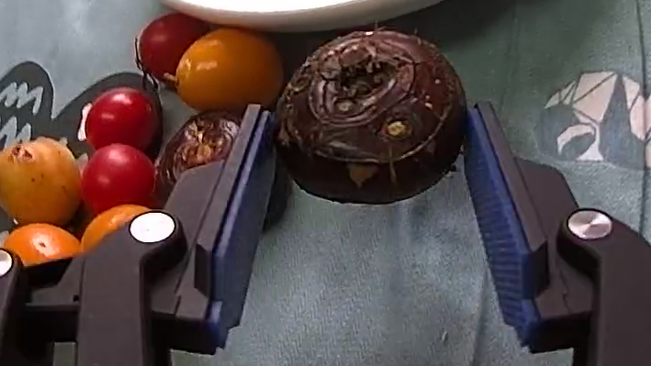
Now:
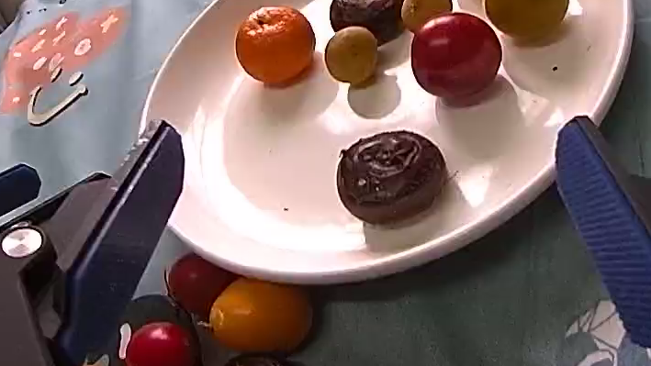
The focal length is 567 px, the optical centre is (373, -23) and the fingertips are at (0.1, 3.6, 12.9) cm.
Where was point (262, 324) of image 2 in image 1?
[228, 76]
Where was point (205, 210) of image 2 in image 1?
out of view
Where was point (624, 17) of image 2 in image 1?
out of view
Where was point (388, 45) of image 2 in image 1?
out of view
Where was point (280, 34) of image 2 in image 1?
out of view
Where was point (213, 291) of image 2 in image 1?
[180, 48]
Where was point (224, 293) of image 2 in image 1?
[191, 47]
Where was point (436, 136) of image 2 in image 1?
out of view
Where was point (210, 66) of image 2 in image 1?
out of view
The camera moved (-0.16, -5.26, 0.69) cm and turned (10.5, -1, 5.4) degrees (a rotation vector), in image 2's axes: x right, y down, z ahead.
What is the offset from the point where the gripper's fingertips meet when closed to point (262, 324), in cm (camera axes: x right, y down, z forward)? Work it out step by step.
Match in image 1: (228, 76)
Lens distortion: too large to triangulate
Depth ≈ 17.2 cm
Right of the camera ≈ -4.0 cm
Down from the camera ≈ 12.4 cm
From the fingertips = (right, down, depth) - fingertips = (-4.0, 12.4, 17.2) - (0.1, 3.6, 12.9) = (-4.1, 8.8, 4.3) cm
Is that point where the fingertips would close? no
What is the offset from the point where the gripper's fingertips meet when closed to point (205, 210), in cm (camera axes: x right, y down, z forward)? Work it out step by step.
Match in image 1: out of view, so can't triangulate
Depth ≈ 23.3 cm
Right of the camera ≈ -7.6 cm
Down from the camera ≈ 10.6 cm
From the fingertips = (right, down, depth) - fingertips = (-7.6, 10.6, 23.3) - (0.1, 3.6, 12.9) = (-7.7, 7.0, 10.4) cm
Is that point where the fingertips would close? no
